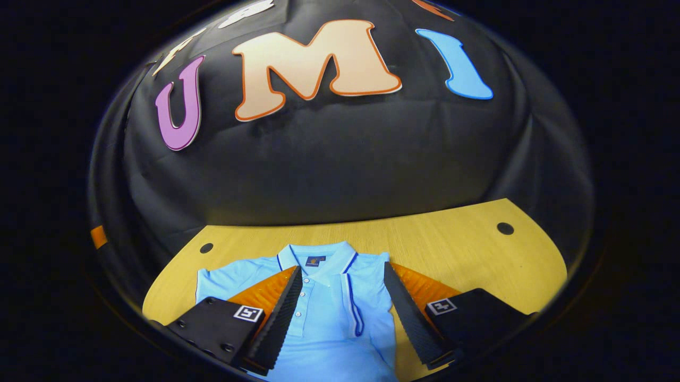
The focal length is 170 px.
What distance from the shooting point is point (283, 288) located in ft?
0.327

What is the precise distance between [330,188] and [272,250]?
0.229 m

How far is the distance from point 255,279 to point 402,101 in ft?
1.718

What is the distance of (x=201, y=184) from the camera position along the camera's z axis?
1.171 ft

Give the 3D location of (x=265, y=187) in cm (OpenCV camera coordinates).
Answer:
(-18.7, -2.2, 39.4)

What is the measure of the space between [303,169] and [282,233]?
0.216 metres

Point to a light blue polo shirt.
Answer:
(319, 329)

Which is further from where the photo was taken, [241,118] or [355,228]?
[355,228]

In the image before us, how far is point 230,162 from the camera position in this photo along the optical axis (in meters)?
0.350

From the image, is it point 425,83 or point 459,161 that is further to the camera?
point 459,161

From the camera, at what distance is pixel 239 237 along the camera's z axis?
43.7 cm

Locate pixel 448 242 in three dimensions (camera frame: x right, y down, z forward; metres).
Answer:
(0.241, 0.121, 0.311)

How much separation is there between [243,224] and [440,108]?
2.153ft

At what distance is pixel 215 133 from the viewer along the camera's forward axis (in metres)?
0.300

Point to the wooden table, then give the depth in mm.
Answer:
(451, 254), 278 mm

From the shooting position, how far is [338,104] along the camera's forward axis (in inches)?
11.58

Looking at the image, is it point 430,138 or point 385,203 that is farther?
point 385,203

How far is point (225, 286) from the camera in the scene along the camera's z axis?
0.252 m

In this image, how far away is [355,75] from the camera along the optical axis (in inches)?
10.23
